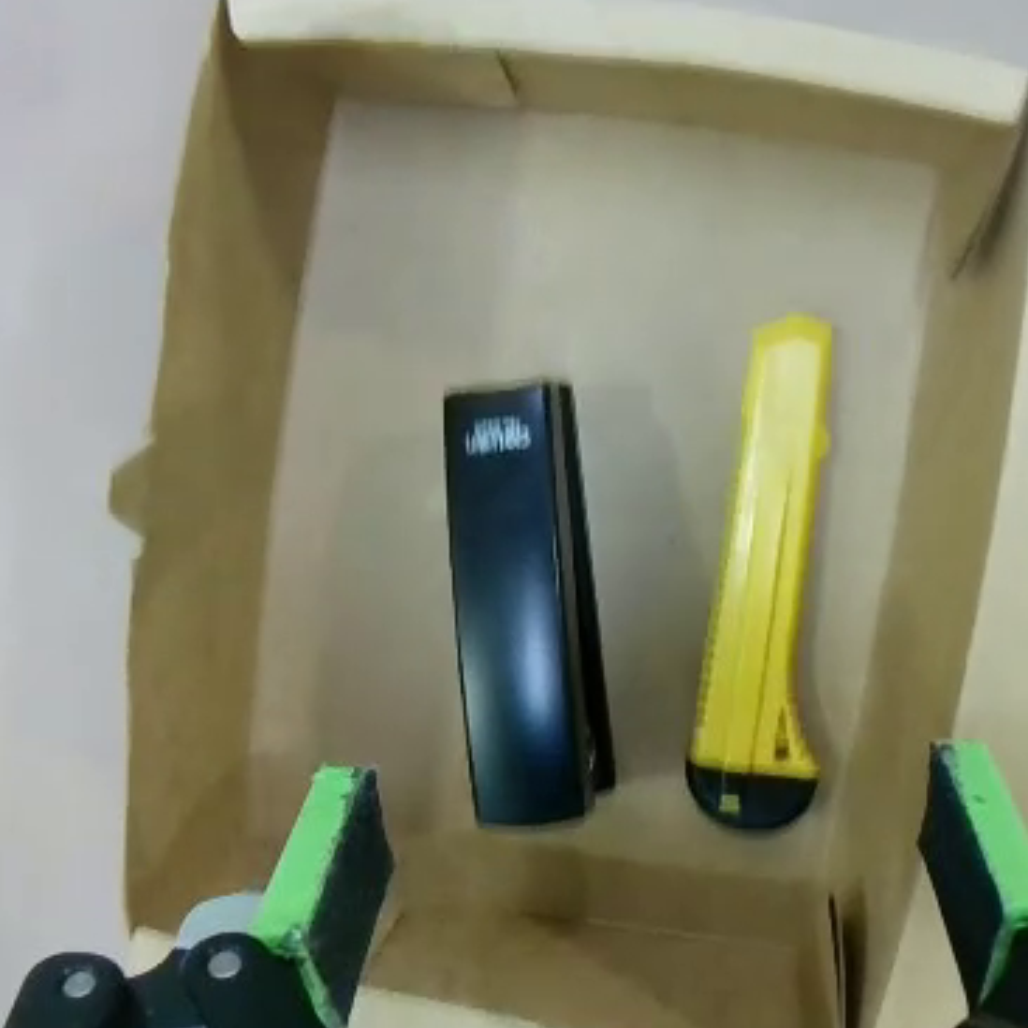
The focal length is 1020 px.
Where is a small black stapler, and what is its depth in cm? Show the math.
Pixel: (521, 613)
Edge pixels: (499, 388), (548, 824)
Size in the image = √((548 − 499)² + (824 − 388)²) = 439 px
Actual size ≈ 10.8 cm
Depth = focal length × actual size / size in the image = 1020 × 10.8 / 439 = 25.1 cm
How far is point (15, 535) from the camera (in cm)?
30.1
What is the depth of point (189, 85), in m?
0.290
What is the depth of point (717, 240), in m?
0.278
